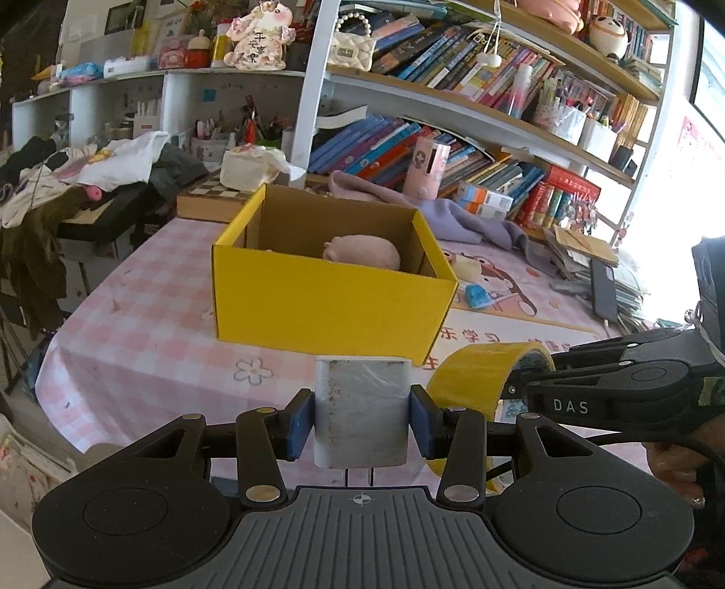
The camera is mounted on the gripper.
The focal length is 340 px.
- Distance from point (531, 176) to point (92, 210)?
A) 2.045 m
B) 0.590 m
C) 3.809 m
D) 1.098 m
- D
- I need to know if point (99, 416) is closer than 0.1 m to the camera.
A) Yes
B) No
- B
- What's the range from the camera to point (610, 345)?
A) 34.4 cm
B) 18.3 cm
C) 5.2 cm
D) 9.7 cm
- B
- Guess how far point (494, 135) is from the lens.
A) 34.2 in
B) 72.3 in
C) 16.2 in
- A
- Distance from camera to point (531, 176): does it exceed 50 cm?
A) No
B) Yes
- B
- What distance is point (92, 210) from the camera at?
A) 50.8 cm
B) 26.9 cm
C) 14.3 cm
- A
